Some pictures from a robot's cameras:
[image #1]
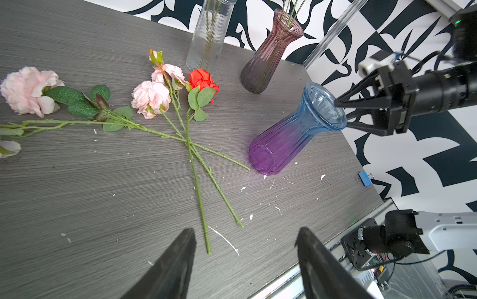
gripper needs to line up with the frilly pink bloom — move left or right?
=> left
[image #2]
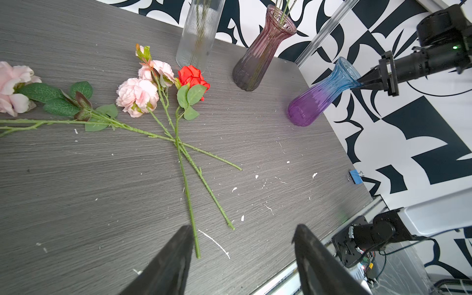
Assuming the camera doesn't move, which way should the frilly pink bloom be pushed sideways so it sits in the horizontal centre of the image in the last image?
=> right
